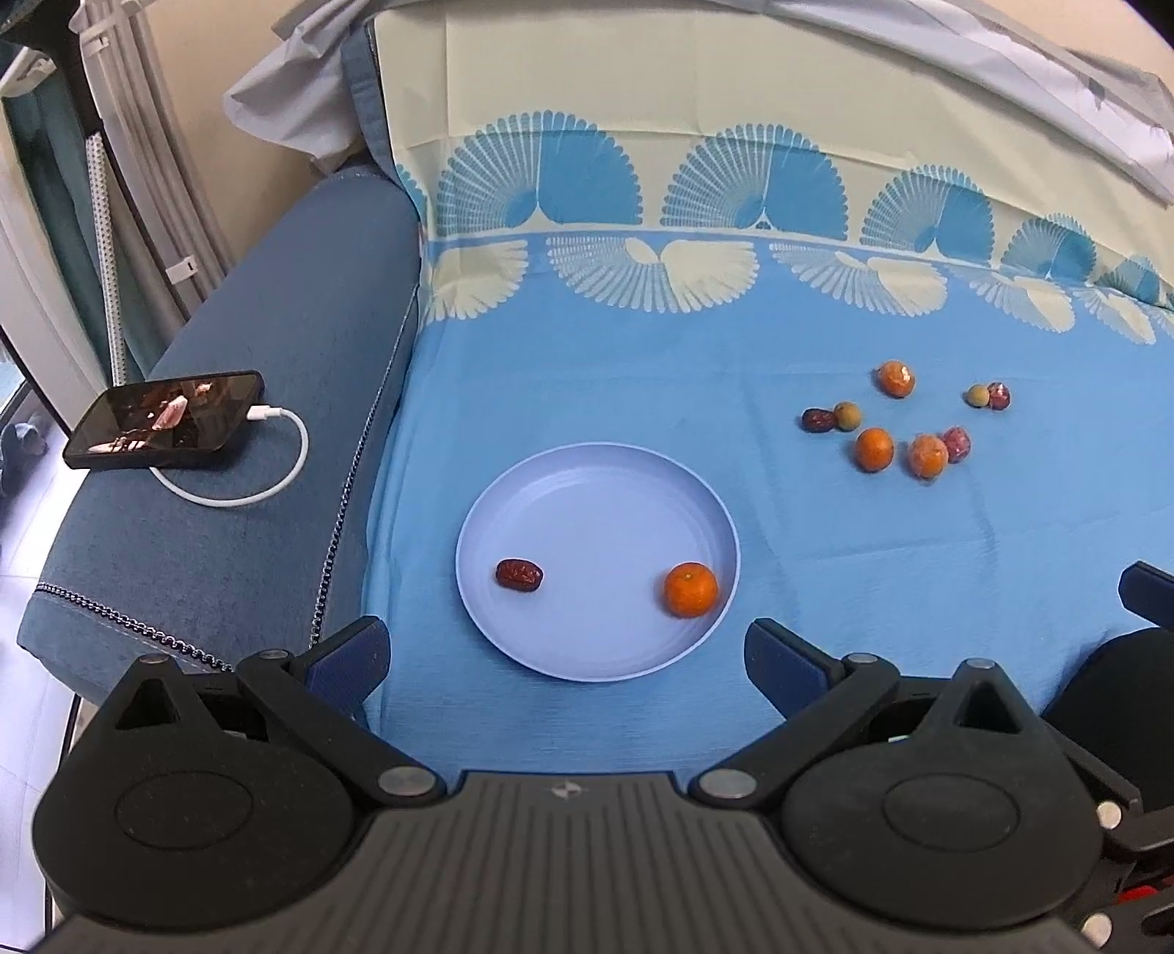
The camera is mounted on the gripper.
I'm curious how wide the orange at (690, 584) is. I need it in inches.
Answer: approximately 1.5 inches
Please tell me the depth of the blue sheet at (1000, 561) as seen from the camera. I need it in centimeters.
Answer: approximately 35.8 centimeters
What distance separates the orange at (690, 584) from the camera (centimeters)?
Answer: approximately 35.4 centimeters
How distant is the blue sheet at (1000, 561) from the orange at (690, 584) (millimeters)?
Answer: approximately 288 millimeters
